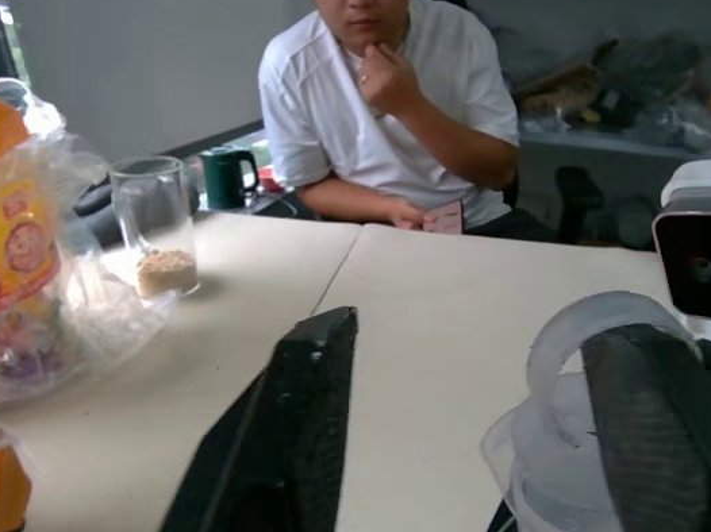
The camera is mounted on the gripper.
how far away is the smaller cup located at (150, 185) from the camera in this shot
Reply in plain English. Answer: The depth is 19.6 inches.
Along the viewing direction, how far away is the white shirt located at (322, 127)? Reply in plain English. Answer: That's 37.9 inches.
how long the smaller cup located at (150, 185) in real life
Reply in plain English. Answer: 5.3 inches end to end.
